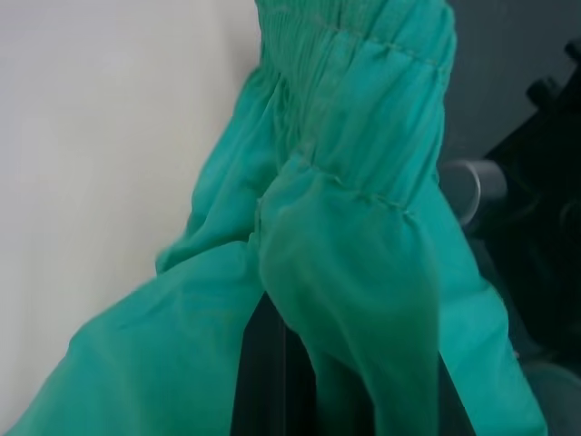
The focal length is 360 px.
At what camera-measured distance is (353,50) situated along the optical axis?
0.224ft

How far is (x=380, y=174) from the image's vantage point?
0.207ft

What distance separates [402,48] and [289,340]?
56mm

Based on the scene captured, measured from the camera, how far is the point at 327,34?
0.244 ft

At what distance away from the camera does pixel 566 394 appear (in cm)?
32.2

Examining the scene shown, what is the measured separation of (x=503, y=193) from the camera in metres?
0.437

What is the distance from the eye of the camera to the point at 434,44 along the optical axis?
0.216ft

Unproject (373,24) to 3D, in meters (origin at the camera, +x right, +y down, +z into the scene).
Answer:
(0.015, -0.036, 0.067)

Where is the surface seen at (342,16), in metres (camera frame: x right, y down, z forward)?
(0.010, -0.040, 0.071)

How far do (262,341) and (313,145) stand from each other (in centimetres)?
3.8

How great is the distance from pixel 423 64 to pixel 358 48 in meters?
0.012

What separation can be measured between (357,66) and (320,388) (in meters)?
0.059

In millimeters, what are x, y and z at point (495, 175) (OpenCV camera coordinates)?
(247, -52, 432)

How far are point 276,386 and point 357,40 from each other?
6.4 centimetres

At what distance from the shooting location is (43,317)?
213mm

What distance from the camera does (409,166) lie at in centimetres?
6.4

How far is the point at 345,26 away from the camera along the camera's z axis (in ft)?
0.231
